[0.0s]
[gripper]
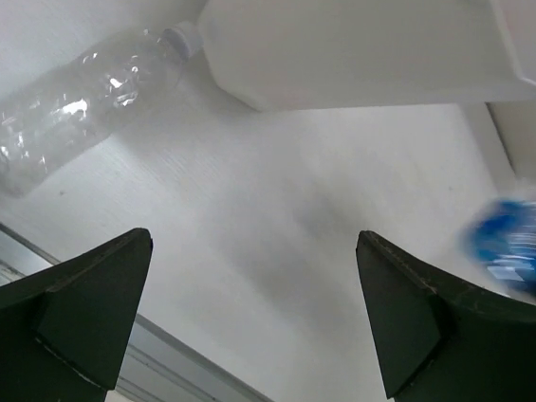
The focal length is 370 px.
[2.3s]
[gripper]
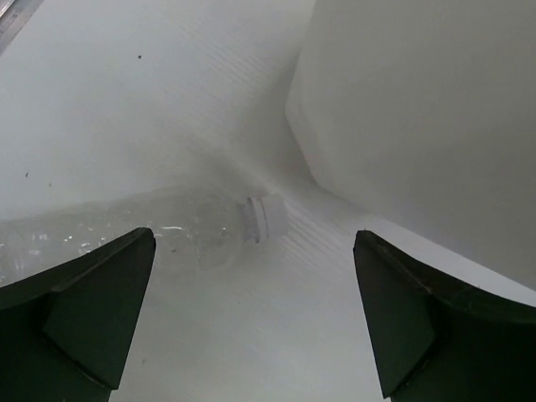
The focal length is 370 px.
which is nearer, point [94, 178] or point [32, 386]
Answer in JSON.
{"result": "point [32, 386]"}

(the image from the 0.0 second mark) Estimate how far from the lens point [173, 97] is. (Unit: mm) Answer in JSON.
{"result_mm": 366}

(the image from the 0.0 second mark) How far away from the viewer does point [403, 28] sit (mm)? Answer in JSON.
{"result_mm": 201}

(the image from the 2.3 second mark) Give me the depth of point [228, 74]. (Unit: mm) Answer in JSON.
{"result_mm": 281}

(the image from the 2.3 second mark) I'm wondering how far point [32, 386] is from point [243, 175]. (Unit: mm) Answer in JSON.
{"result_mm": 218}

